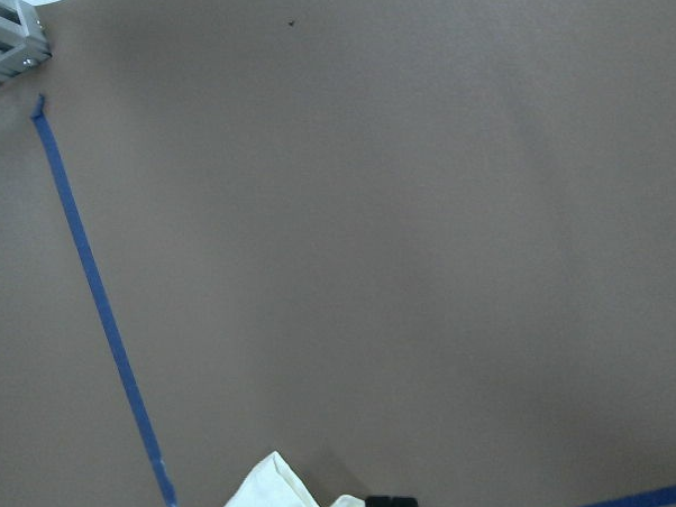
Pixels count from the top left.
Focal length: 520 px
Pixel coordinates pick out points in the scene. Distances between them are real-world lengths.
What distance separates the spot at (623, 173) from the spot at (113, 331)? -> I'd say 326 millimetres.
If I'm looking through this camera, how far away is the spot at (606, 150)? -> I'd estimate 272 millimetres.
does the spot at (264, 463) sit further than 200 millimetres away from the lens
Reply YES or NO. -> YES.
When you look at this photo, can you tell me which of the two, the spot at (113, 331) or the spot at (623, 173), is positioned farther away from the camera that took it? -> The spot at (113, 331) is more distant.
